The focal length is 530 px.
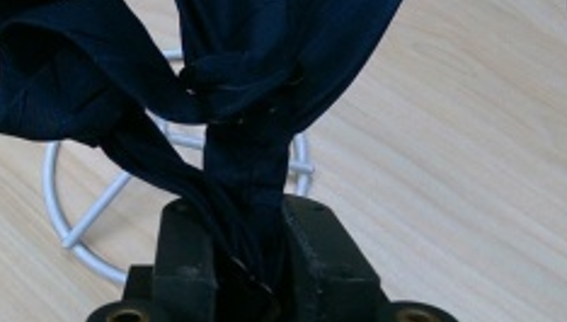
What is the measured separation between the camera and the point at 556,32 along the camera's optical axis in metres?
0.32

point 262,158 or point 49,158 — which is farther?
point 49,158

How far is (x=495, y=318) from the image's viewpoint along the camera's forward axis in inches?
9.63

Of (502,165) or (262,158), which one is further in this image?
(502,165)

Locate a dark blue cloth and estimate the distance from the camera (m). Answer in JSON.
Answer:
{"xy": [216, 71], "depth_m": 0.088}

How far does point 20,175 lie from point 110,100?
20.0cm

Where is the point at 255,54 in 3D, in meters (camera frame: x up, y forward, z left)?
(0.017, 0.088, 0.005)

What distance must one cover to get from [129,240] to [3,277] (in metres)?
0.06

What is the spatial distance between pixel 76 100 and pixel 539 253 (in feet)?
0.77

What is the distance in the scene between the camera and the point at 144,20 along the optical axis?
12.26 inches

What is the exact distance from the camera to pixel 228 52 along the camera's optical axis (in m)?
0.09

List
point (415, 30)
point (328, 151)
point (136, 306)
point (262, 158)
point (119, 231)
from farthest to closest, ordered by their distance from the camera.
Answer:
point (415, 30) → point (328, 151) → point (119, 231) → point (262, 158) → point (136, 306)

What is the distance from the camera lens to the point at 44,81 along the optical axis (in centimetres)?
8.8

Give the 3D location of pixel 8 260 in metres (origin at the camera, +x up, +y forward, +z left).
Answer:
(-0.048, 0.238, 0.135)

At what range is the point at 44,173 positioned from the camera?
0.838 ft

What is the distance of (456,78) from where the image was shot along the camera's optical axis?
0.989 feet

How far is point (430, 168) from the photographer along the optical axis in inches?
10.89
